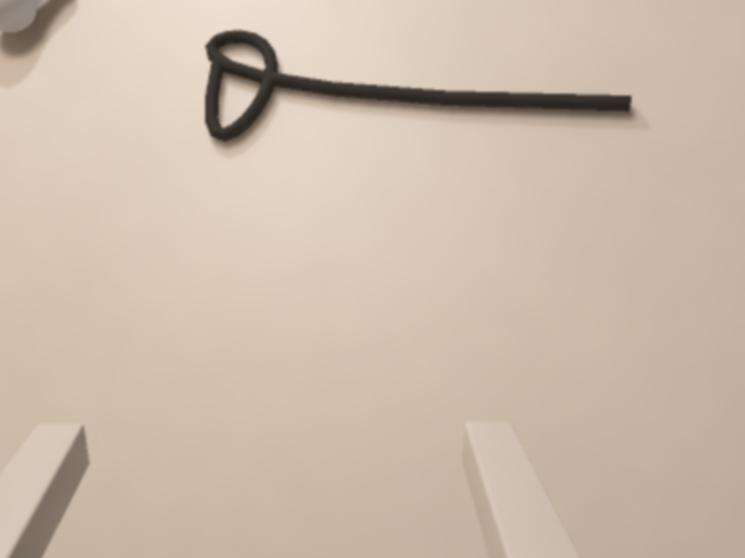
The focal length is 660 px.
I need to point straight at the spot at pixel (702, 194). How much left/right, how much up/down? Correction is 0.144 m right and 0.008 m up.
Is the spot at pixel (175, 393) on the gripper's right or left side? Left, no doubt.
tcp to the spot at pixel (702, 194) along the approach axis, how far Looks like 0.126 m.
